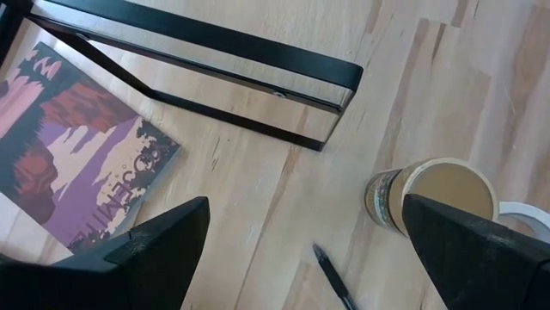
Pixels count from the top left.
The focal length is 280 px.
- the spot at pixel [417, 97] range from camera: 29.3 centimeters.
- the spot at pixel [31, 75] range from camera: 32.3 centimeters.
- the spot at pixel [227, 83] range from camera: 30.9 centimeters.
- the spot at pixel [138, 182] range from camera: 29.4 centimeters.
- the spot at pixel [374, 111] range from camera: 29.5 centimeters.
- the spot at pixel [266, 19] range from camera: 31.5 centimeters.
